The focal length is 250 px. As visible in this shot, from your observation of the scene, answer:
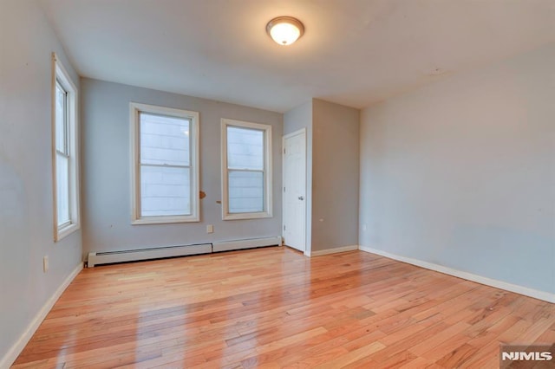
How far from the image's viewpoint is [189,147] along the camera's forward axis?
401 cm

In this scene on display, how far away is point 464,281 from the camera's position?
290cm

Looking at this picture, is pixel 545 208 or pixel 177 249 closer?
pixel 545 208

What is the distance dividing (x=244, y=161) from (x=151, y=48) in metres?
2.27

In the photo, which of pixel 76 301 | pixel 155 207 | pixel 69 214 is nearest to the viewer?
pixel 76 301

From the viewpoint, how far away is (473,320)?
6.64 ft

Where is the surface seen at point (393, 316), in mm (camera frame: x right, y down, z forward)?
(970, 1108, 2068)

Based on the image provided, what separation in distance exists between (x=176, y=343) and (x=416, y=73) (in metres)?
3.70

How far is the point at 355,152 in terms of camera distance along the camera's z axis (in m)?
4.37

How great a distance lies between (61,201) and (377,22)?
372cm

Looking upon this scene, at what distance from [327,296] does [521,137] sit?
260 centimetres

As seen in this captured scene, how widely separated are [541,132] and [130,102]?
16.1 ft

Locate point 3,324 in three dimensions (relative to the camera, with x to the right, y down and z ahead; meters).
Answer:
(-1.58, 0.81, 1.42)

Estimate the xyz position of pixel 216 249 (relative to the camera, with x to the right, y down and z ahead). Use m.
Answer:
(-1.00, 1.07, 4.04)

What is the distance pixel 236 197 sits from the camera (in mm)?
4359

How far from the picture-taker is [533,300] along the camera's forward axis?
2.39 m

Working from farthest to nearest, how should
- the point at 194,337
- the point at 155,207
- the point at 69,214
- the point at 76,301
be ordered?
the point at 155,207 → the point at 69,214 → the point at 76,301 → the point at 194,337

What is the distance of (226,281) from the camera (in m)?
2.85

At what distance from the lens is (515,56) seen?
8.56 feet

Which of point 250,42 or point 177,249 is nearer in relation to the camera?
point 250,42

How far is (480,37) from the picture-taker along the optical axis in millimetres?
2322

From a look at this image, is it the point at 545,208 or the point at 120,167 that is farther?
the point at 120,167

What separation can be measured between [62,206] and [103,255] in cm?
88
